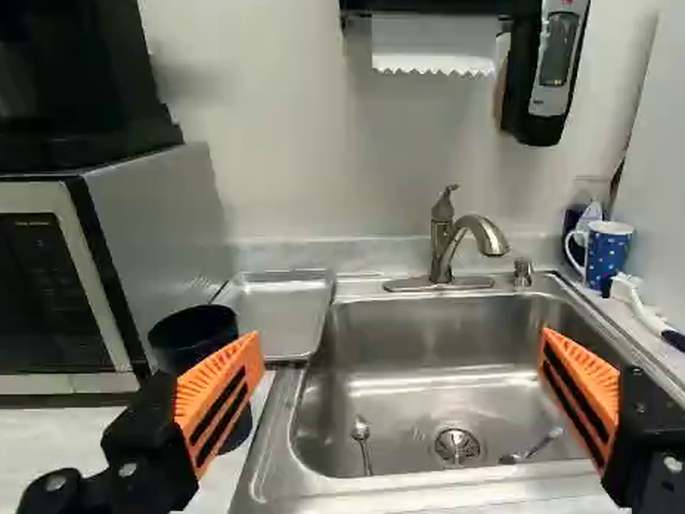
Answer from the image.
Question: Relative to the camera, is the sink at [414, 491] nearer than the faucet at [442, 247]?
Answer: Yes

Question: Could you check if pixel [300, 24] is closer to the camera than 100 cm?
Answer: Yes

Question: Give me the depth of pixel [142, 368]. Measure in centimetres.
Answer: 53.2 cm.

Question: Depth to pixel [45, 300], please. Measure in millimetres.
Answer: 479 mm, roughly.

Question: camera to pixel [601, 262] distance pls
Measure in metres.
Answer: It's roughly 0.689 m from the lens.

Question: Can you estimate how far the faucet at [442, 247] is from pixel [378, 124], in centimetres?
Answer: approx 30.3 cm

